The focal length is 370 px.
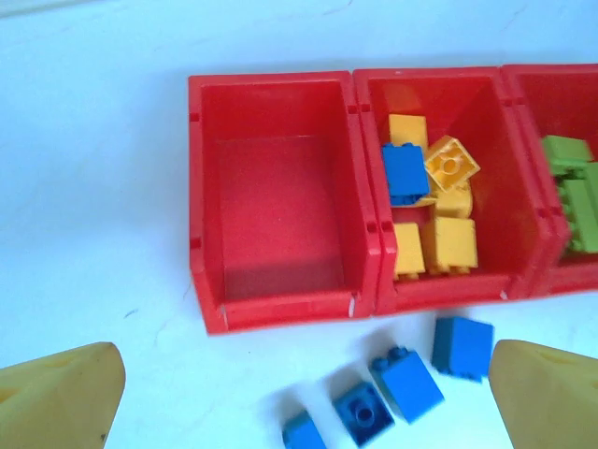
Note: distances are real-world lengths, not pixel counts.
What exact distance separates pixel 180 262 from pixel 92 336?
0.280 feet

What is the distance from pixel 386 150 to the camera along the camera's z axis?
277mm

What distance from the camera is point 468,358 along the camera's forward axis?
266 mm

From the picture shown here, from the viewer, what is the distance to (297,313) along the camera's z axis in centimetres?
26.0

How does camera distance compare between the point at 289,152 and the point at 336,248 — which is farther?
the point at 289,152

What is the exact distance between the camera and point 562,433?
0.226ft

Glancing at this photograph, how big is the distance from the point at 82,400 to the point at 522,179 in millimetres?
279

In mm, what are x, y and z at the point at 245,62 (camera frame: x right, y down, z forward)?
(-53, -159, 360)

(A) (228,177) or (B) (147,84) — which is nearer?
(A) (228,177)

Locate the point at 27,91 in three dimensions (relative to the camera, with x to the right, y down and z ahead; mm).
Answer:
(-248, -121, 332)

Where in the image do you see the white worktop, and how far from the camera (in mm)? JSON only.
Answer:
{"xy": [93, 187], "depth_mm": 312}

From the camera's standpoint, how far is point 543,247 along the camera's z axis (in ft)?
0.822

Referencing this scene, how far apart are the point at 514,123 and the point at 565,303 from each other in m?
0.168

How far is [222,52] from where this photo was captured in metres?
0.361

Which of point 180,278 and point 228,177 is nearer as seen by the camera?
point 180,278

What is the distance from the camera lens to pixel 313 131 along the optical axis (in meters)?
0.332

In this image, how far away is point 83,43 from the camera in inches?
13.79

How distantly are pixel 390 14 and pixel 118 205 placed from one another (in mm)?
337
